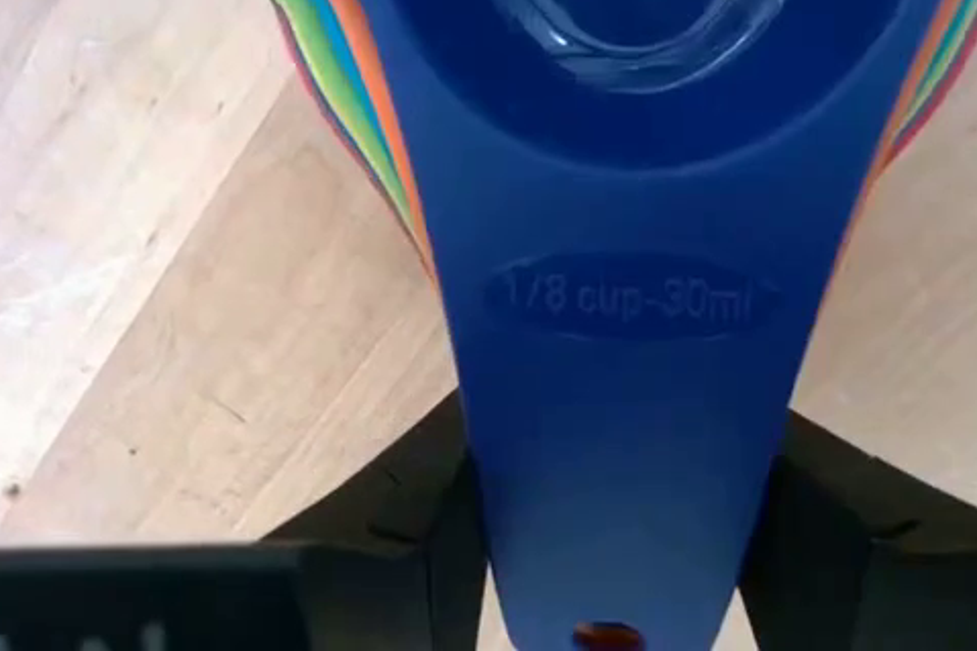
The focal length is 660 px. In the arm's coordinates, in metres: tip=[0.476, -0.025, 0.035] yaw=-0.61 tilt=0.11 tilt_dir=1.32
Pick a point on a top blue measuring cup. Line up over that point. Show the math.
Top blue measuring cup: pixel (633, 305)
Spot straight below the gripper: (607, 405)
Gap right in the image: about 0.000 m
Gap up in the image: about 0.029 m
Image right, in the arm's axes = (cos(yaw), sin(yaw)) = (cos(-0.61), sin(-0.61)) = (0.820, -0.573)
Image up, in the arm's axes = (-sin(yaw), cos(yaw)) = (0.573, 0.820)
Move = gap right * image right + gap up * image up = 0.000 * (0.820, -0.573) + 0.029 * (0.573, 0.820) = (0.017, 0.024) m
New position = tip + move = (0.476, -0.025) + (0.017, 0.024) = (0.493, -0.001) m
Length of the move = sqrt(0.017^2 + 0.024^2) = 0.029 m
Lined up to begin with (within 0.02 m)? 0.029 >= 0.02, so no
